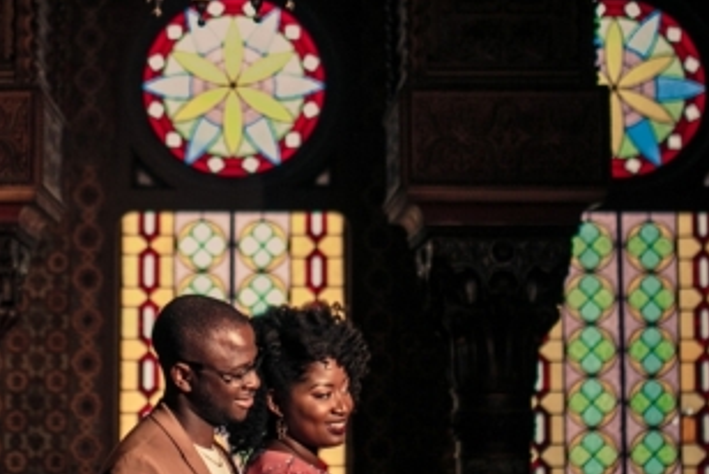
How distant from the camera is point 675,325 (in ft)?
33.1

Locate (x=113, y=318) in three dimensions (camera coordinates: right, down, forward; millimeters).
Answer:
(-1556, 529, 9694)

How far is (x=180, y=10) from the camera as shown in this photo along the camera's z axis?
1004cm

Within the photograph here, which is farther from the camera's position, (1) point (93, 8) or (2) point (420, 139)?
(1) point (93, 8)

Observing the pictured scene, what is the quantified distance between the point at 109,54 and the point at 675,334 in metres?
4.15

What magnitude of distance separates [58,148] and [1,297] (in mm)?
899

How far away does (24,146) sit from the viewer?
24.1 feet

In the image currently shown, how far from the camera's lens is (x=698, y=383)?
10.0 metres

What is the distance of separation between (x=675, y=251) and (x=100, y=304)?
379 cm

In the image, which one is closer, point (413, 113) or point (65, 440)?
point (413, 113)

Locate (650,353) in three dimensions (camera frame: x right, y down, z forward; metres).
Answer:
(1.92, 0.76, 10.04)

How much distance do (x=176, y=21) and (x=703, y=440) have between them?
4.41 metres

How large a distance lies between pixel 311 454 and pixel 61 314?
6072 mm

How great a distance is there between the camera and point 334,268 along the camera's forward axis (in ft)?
32.5

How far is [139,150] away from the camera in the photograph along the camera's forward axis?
988cm

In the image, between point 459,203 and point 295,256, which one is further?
point 295,256

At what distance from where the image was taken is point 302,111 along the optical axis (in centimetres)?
1001

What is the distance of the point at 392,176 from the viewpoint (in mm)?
7949

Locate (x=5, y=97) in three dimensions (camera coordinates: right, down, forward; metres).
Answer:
(-1.72, -0.69, 7.36)

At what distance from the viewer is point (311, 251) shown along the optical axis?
989 centimetres

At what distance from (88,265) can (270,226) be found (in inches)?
47.9
